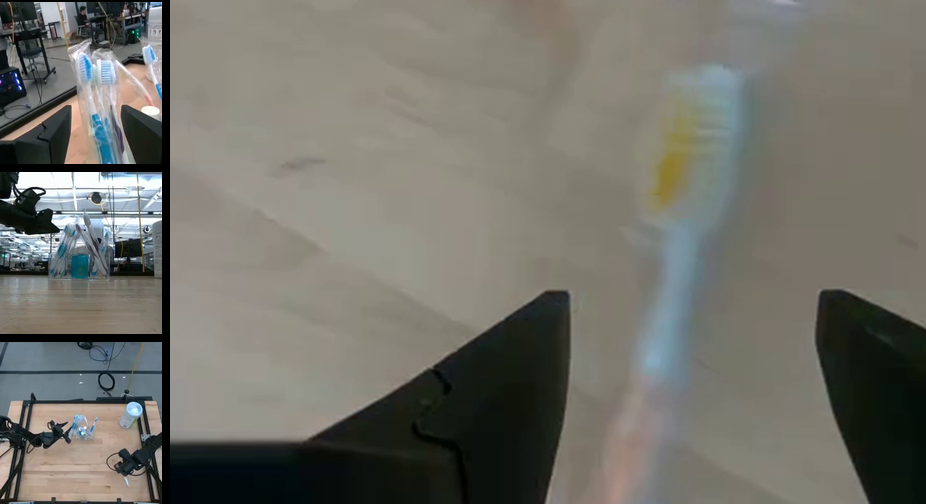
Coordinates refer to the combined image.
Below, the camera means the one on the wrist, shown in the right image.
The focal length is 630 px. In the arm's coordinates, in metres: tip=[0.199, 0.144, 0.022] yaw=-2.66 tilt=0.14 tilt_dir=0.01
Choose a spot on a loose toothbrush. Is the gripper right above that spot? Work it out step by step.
Loose toothbrush: at (669, 251)
Where the gripper would land: (698, 239)
Offset right in the image ~ -0.006 m
Offset up in the image ~ -0.003 m
Image right, in the arm's axes = (cos(yaw), sin(yaw)) = (cos(-2.66), sin(-2.66)) = (-0.886, -0.463)
Image up, in the arm's axes = (-sin(yaw), cos(yaw)) = (0.463, -0.886)
Move = offset right * image right + offset up * image up = -0.006 * (-0.886, -0.463) + (-0.003) * (0.463, -0.886) = (0.004, 0.005) m
Goal = tip + move = (0.199, 0.144) + (0.004, 0.005) = (0.203, 0.149) m
Length of the move = sqrt(0.004**2 + 0.005**2) = 0.006 m
Lined up (within 0.02 m)? 0.006 < 0.02, so yes
